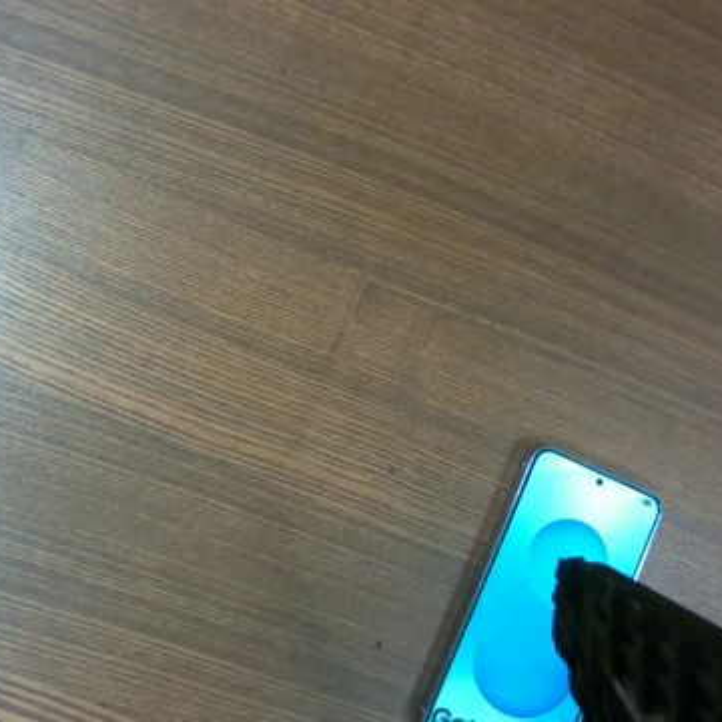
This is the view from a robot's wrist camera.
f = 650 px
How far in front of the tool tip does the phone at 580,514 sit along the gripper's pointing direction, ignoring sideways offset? 17.2 centimeters
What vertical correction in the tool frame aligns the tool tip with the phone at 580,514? 12.6 centimeters down
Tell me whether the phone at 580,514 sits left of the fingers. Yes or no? no
